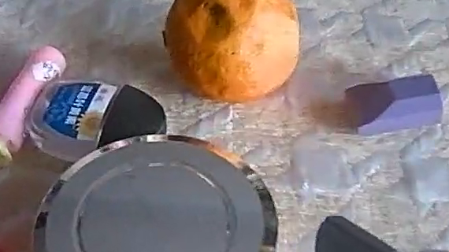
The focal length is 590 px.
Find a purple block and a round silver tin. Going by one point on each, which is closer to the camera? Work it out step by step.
Purple block: pixel (393, 102), depth ≈ 20.9 cm
Round silver tin: pixel (153, 241), depth ≈ 16.8 cm
Depths: 16.8 < 20.9
Closer: round silver tin
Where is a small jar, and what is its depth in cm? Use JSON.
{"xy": [95, 120], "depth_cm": 21.9}
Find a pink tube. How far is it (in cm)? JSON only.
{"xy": [24, 111], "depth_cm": 23.0}
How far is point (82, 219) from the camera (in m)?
0.176
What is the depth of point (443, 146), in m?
0.209
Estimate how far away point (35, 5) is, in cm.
31.0
